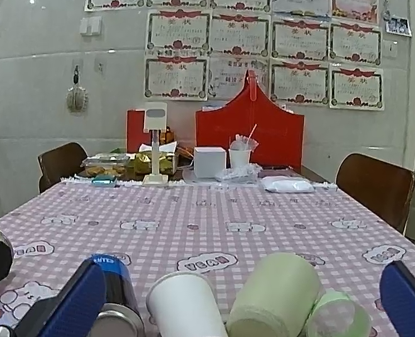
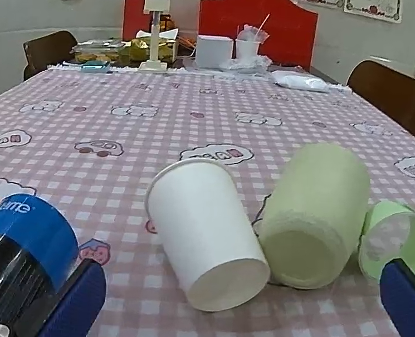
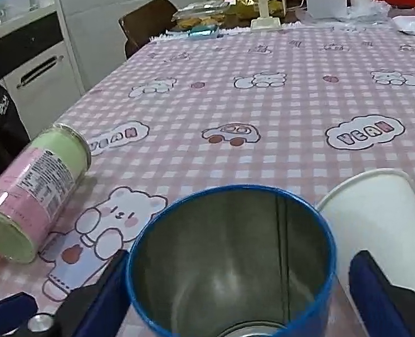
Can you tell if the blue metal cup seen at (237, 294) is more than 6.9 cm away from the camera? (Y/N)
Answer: Y
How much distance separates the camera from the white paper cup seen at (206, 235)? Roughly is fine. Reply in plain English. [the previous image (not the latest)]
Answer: The white paper cup seen at (206, 235) lies at roughly 20 cm from the camera.
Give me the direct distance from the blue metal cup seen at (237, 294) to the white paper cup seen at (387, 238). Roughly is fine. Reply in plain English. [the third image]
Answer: distance from the blue metal cup seen at (237, 294) to the white paper cup seen at (387, 238) is roughly 8 cm
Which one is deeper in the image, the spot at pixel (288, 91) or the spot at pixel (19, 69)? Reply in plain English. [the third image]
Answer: For the spot at pixel (19, 69) versus the spot at pixel (288, 91), the deeper object is the spot at pixel (19, 69).
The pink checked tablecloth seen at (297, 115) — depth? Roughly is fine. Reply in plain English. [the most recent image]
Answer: The camera is separated from the pink checked tablecloth seen at (297, 115) by 39 cm.
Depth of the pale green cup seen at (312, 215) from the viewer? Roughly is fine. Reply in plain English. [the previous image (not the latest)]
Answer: Measured from the camera, the pale green cup seen at (312, 215) is 20 cm away.
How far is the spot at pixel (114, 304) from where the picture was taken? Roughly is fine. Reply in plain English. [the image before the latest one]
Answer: From the lens, the spot at pixel (114, 304) is about 21 cm away.
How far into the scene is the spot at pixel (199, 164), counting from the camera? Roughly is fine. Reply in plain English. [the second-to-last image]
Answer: Measured from the camera, the spot at pixel (199, 164) is 24 cm away.
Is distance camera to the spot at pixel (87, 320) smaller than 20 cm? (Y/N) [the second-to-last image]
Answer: Y
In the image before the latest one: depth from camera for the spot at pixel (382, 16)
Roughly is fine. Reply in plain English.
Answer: The camera's distance to the spot at pixel (382, 16) comes out to 125 cm.
